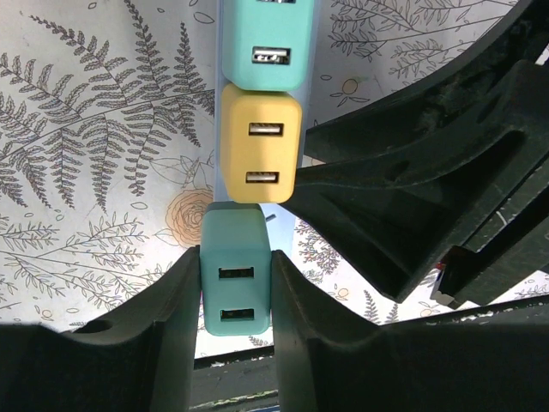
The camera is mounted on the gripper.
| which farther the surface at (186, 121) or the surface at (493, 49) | The surface at (186, 121) |
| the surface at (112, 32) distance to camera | 6.7 inches |
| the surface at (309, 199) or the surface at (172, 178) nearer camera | The surface at (309, 199) |
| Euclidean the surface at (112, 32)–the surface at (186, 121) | 2.1 inches |
